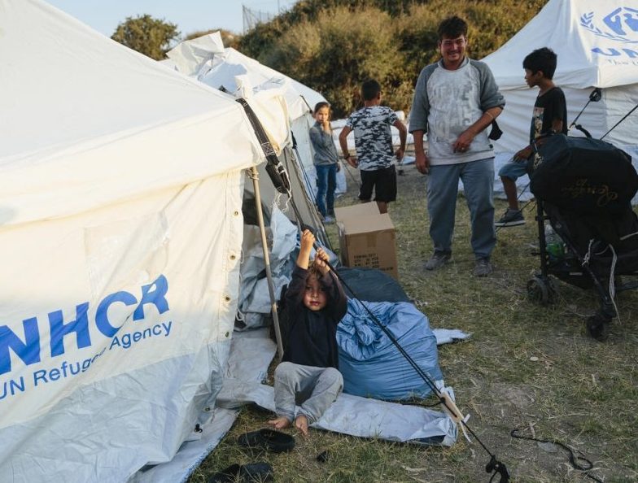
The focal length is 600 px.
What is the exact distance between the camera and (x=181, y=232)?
3.02 meters

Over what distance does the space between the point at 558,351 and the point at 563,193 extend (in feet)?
3.31

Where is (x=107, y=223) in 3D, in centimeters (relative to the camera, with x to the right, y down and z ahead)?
(-97, -8, 276)

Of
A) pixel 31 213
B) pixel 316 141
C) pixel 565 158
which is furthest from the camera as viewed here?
pixel 316 141

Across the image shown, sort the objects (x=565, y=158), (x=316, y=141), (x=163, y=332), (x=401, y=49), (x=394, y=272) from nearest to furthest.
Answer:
(x=163, y=332)
(x=565, y=158)
(x=394, y=272)
(x=316, y=141)
(x=401, y=49)

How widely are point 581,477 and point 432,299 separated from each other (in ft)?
7.50

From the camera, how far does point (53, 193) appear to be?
250cm

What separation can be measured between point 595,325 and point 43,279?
3181mm

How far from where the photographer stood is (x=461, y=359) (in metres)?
3.74

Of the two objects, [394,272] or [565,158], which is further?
[394,272]

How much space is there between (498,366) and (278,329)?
1.35 meters

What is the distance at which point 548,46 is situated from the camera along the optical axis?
816cm

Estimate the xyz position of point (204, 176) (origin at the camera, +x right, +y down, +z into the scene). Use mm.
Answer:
(-573, -328, 3006)

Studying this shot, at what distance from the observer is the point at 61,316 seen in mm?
2570

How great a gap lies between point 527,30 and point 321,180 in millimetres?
3944

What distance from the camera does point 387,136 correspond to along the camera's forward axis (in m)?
6.48

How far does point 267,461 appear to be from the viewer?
111 inches

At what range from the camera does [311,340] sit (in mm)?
3322

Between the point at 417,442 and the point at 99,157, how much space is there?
1966 millimetres

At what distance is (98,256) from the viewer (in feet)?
8.91

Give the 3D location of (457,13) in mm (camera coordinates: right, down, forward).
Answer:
(5054, -8314, 21859)

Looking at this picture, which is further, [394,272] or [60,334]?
[394,272]
